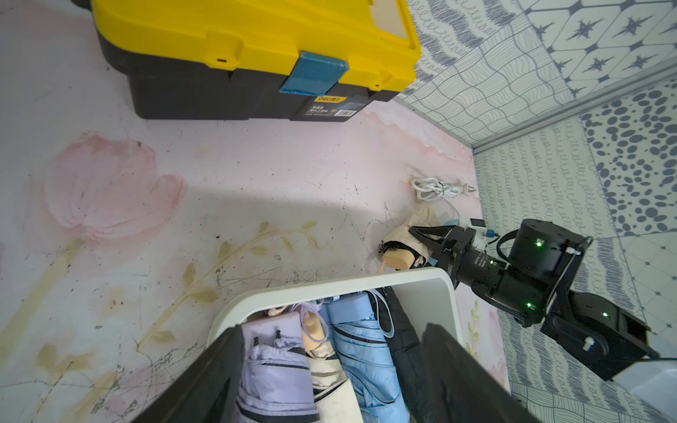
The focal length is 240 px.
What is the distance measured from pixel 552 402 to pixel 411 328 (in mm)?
629

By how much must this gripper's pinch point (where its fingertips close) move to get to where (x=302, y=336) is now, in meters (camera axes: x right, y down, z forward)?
(-0.028, 0.060, 0.120)

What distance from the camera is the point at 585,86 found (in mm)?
611

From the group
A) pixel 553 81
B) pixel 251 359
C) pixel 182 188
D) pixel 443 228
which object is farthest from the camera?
pixel 553 81

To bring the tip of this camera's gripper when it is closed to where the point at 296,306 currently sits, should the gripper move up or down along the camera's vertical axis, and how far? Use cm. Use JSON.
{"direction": "down", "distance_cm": 3.5}

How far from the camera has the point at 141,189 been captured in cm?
26.4

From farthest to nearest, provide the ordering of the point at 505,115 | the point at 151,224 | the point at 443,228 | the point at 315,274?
1. the point at 505,115
2. the point at 443,228
3. the point at 315,274
4. the point at 151,224

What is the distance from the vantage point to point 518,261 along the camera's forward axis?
325mm

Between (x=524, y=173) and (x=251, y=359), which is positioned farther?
(x=524, y=173)

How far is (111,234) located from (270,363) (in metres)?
0.206

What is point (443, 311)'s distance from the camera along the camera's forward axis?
313 millimetres

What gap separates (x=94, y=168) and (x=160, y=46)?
15.6 centimetres

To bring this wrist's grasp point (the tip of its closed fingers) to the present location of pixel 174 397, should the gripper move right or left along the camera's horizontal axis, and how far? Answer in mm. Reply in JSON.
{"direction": "left", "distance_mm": 42}

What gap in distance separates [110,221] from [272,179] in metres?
0.185

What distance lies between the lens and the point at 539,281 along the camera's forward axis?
0.322 meters

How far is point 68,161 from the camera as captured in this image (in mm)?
235

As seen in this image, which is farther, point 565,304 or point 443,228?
point 443,228

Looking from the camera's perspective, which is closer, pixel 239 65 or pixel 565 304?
pixel 239 65

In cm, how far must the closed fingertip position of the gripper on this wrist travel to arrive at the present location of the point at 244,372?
12.4

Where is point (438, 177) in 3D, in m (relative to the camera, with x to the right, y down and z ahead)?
(0.283, -0.073, 0.644)

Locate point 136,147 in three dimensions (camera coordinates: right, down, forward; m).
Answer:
(-0.223, -0.061, 0.268)

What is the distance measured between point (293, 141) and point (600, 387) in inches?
33.82

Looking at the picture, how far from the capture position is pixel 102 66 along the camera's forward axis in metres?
0.266

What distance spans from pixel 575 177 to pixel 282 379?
0.866 meters

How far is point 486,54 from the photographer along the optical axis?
0.525 metres

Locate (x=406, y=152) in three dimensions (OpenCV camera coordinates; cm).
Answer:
(17.7, -12.3, 58.0)

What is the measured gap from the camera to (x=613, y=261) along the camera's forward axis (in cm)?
56.5
